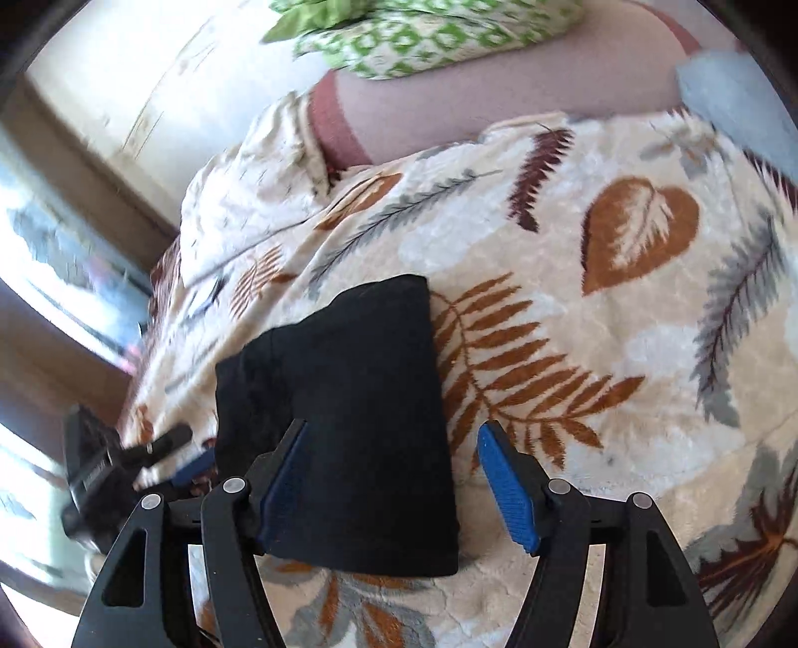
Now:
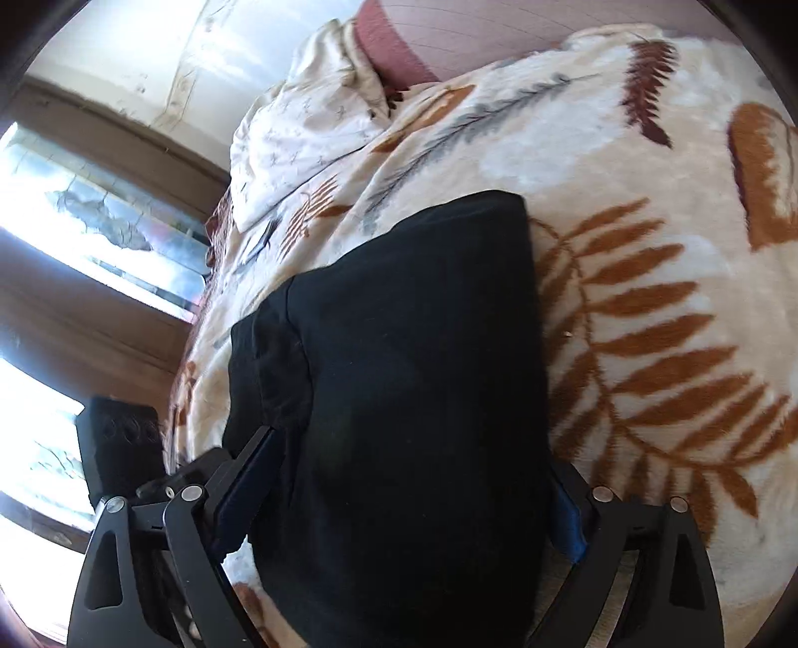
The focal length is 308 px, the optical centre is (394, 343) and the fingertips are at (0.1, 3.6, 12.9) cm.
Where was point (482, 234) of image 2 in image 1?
[401, 306]
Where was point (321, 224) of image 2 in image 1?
[273, 288]
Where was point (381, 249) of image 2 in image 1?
[337, 313]
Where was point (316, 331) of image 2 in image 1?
[293, 366]
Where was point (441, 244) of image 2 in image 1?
[373, 312]
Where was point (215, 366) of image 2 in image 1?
[178, 405]
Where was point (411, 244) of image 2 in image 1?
[357, 310]
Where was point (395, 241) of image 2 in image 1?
[346, 307]
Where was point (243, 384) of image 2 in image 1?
[232, 405]
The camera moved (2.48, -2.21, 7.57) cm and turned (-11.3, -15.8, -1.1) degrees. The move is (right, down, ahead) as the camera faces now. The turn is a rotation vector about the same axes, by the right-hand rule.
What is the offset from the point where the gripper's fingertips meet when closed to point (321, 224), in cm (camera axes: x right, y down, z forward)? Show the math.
Same point in image 1: (273, 288)
Lens distortion: too large to triangulate
Estimated depth ≈ 28.9 cm
Right of the camera ≈ -7.4 cm
Down from the camera ≈ -12.1 cm
From the fingertips = (right, down, depth) - fingertips = (-7.4, -12.1, 28.9) - (0.1, 3.6, 12.9) = (-7.5, -15.7, 16.0) cm
Is that point where the fingertips would close? no
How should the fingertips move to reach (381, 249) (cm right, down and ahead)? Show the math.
Same point in image 1: (337, 313)
Lens distortion: small
Corrected for the turn = (337, 313) rotated by (11.3, 15.8, 1.1) degrees = (424, 250)
Shift in x = 424 - 381 = 43 px
Pixels from centre = 424 - 394 = 30 px
Depth = (focal length × move right - pixels from centre × move ahead) / shift = (308 × 2.48 - 30 × 7.57) / 43 = (763.84 - 227.1) / 43 = 536.74 / 43 = 12.5 cm
Right of the camera ≈ -0.6 cm
Down from the camera ≈ -4.0 cm
From the fingertips = (right, down, depth) - fingertips = (-0.6, -4.0, 12.5) - (0.1, 3.6, 12.9) = (-0.7, -7.6, -0.4) cm
Is that point where the fingertips would close? no
